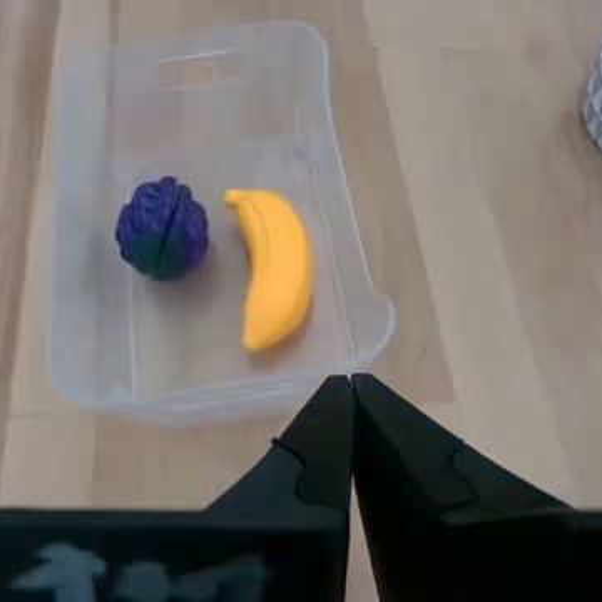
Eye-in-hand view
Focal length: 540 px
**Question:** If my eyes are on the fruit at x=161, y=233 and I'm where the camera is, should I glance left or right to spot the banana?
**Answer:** right

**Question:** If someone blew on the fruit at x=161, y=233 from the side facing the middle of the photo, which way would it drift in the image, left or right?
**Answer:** left

